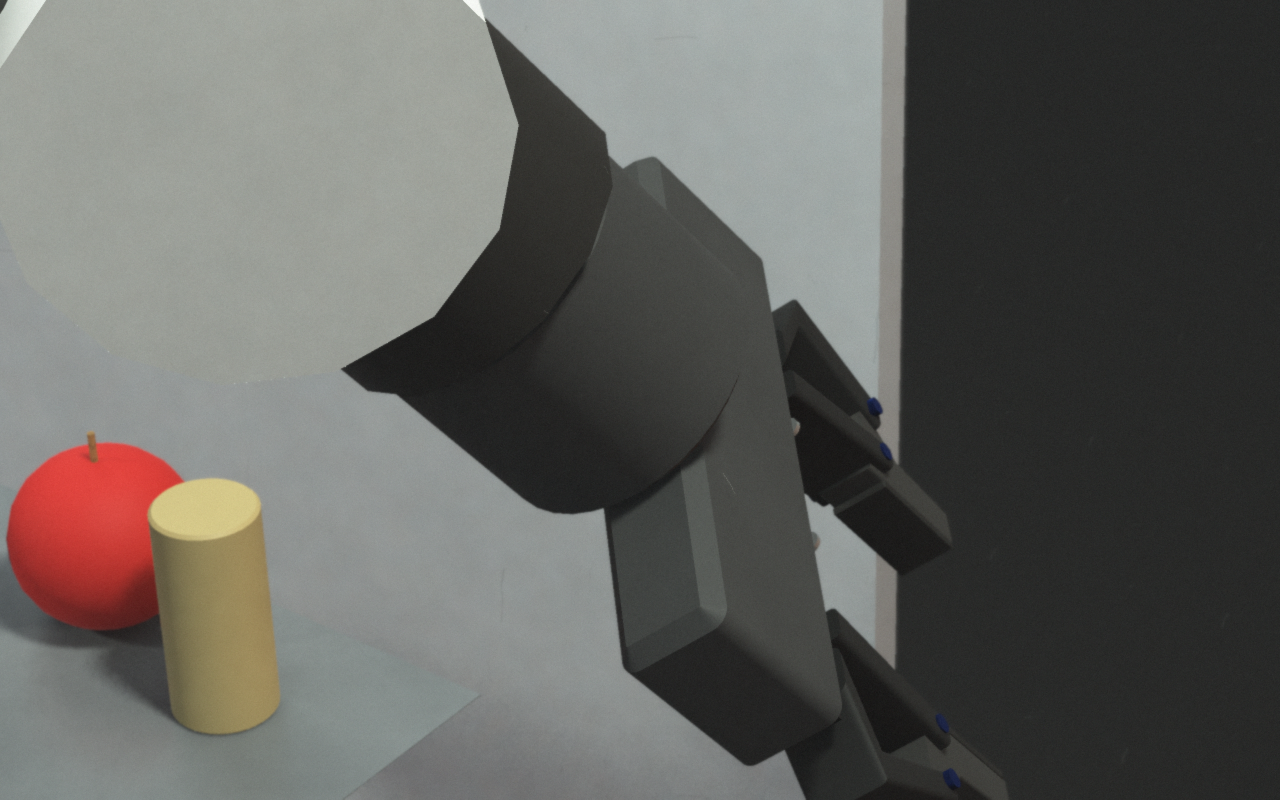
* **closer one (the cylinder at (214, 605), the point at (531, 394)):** point at (531, 394)
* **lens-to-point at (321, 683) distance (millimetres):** 1016
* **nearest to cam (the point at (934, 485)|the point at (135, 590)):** point at (135, 590)
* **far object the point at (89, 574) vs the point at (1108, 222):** point at (1108, 222)
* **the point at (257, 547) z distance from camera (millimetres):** 971
